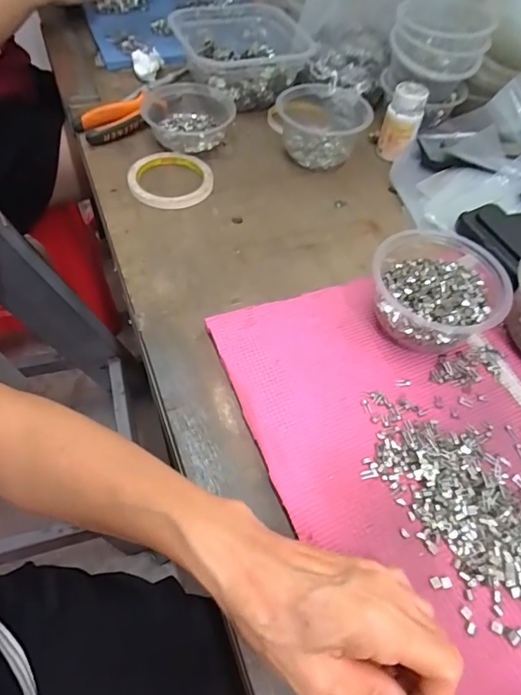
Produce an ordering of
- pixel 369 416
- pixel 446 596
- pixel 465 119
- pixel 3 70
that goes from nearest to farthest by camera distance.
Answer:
1. pixel 446 596
2. pixel 369 416
3. pixel 465 119
4. pixel 3 70

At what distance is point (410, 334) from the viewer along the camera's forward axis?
1.286 feet

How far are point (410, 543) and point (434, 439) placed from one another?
0.08 m

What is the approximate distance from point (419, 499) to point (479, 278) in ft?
0.67

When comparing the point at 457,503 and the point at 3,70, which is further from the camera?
the point at 3,70

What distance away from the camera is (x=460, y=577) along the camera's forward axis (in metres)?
0.31

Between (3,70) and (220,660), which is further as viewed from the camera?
(3,70)

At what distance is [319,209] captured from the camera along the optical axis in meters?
0.54

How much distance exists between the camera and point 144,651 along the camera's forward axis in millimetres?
428

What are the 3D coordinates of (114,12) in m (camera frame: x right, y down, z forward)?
(-0.245, -0.560, 0.775)

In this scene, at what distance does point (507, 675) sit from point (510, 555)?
70 millimetres

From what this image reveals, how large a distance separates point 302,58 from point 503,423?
0.51 m

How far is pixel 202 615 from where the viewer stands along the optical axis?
1.475 feet

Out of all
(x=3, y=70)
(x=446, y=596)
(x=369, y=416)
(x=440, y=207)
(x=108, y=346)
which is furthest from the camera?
(x=108, y=346)

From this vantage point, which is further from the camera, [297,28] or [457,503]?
[297,28]

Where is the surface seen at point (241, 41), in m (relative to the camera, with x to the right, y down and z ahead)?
(-0.030, -0.489, 0.740)

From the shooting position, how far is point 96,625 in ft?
1.44

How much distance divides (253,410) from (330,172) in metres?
0.36

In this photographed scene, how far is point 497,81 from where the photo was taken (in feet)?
2.01

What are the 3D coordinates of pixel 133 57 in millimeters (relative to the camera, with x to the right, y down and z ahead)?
(-184, -419, 670)

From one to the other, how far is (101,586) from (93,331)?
55.2cm

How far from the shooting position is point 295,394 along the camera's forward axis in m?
0.39

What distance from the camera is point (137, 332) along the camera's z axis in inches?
16.86
